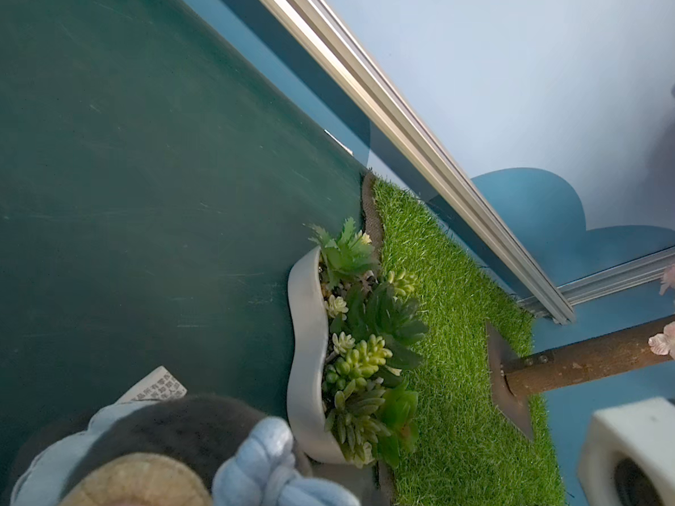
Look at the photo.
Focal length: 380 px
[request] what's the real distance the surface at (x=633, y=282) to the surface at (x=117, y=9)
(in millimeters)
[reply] ~745 mm
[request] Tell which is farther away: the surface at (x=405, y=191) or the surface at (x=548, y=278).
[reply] the surface at (x=548, y=278)
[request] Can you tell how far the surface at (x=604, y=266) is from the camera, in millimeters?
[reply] ~633 mm
